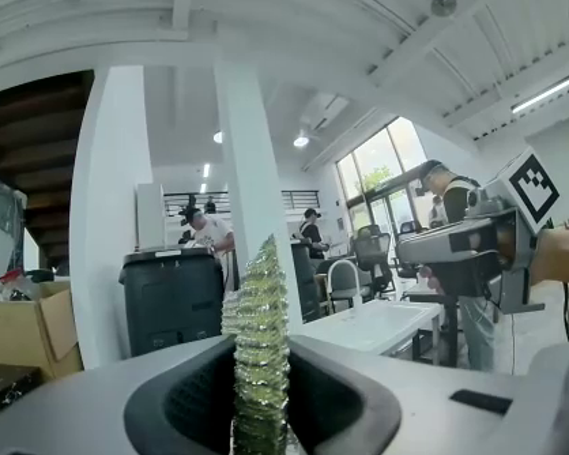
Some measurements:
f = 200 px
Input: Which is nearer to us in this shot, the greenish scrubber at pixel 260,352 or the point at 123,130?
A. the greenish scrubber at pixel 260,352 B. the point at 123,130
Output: A
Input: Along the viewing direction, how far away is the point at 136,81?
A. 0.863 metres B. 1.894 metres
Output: B
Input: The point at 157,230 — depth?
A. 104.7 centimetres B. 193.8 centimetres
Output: B
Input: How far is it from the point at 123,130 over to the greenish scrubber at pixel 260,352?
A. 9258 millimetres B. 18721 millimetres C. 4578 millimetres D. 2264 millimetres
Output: D
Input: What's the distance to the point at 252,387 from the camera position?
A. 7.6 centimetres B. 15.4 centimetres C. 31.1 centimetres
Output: A
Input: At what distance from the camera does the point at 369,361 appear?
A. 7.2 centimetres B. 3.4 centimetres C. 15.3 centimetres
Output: A
